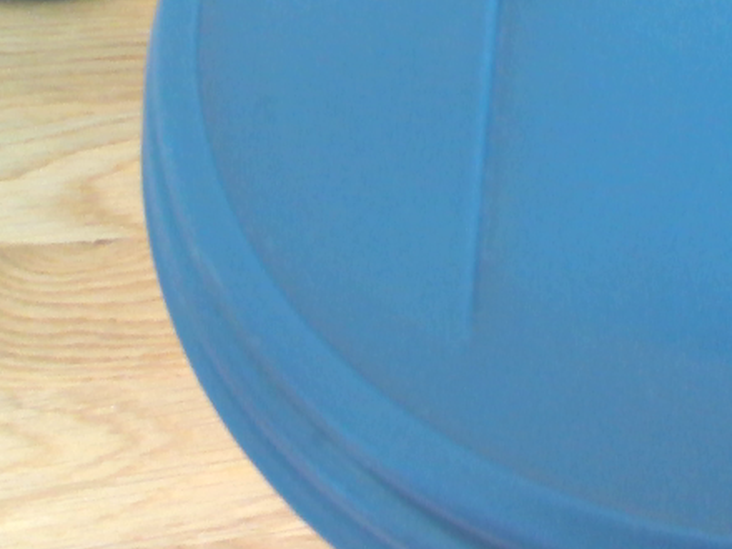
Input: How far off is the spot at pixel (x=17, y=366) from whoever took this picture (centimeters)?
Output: Around 32.1 cm.
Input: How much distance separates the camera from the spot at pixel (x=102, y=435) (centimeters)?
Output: It's 31.1 cm away.
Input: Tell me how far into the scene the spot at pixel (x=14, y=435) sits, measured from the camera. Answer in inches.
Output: It's 12.3 in away.
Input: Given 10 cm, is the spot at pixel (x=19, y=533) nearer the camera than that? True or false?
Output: False.
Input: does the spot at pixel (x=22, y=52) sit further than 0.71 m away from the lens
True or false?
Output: False.
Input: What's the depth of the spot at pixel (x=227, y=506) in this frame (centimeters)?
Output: It's about 30.0 cm away.
